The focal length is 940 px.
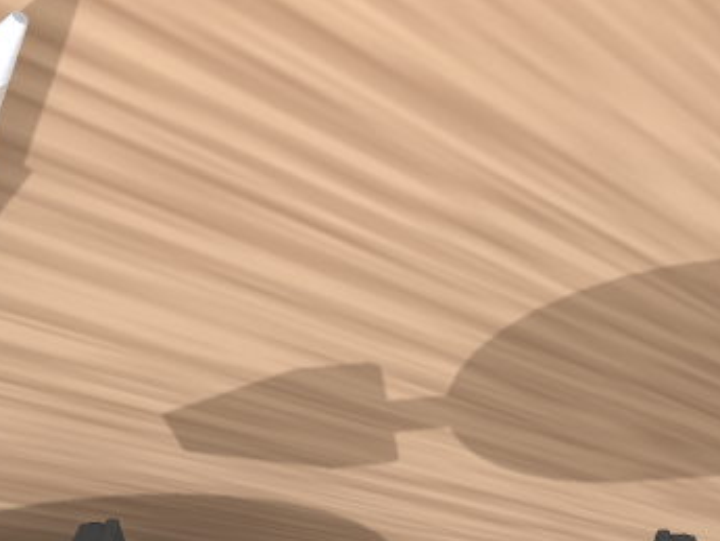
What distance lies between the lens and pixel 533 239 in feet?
0.39

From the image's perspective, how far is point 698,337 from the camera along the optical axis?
5.65 inches

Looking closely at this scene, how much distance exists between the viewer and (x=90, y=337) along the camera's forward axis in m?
0.13

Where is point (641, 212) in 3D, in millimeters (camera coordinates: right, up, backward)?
(35, 7, -116)

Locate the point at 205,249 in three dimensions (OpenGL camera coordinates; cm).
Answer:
(-1.9, 0.3, -11.4)

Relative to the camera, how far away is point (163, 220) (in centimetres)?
10.9

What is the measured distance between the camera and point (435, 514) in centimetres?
19.4

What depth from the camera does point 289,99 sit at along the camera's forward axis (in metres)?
0.10

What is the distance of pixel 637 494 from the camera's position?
0.20 m

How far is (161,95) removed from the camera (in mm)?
93

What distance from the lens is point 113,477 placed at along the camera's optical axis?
0.16 m

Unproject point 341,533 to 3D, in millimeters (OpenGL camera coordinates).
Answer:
(-4, -55, -197)
